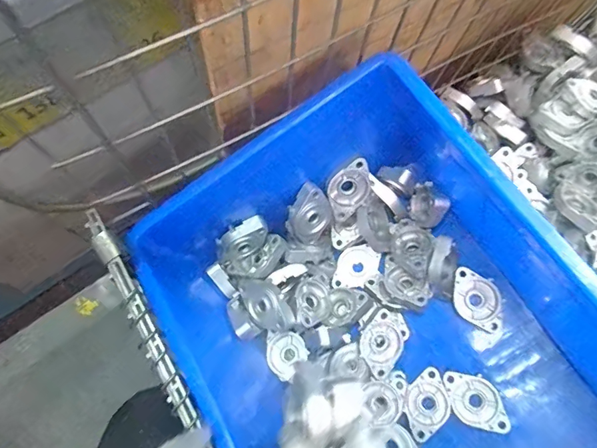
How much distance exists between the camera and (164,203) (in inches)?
22.34

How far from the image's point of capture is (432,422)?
635 mm

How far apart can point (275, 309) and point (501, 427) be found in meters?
0.34

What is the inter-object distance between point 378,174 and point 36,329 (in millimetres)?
716

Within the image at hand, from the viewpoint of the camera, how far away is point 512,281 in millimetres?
665

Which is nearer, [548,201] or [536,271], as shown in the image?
[536,271]

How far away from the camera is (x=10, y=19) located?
37.3cm

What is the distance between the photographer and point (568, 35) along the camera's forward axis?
0.78 m

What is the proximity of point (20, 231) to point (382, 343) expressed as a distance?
0.53 m

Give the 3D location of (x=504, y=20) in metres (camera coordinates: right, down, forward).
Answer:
(0.306, -0.303, 0.675)

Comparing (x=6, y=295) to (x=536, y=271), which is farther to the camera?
(x=6, y=295)

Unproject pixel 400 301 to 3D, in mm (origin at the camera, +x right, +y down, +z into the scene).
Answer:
(150, 115, 671)

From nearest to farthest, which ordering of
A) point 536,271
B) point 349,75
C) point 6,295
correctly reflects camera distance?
point 349,75 < point 536,271 < point 6,295

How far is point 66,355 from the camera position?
88.1 cm

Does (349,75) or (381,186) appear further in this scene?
(381,186)

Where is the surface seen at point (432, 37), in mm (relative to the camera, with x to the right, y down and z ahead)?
(176, -244, 594)

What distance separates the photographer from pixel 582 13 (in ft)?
2.64

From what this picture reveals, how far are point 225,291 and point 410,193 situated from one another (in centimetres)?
32.1

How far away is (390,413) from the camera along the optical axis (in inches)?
25.41

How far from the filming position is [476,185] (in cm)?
64.7

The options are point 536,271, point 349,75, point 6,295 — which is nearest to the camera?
point 349,75

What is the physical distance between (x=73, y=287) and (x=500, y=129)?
0.88 meters

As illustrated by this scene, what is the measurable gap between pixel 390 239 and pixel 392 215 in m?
0.04
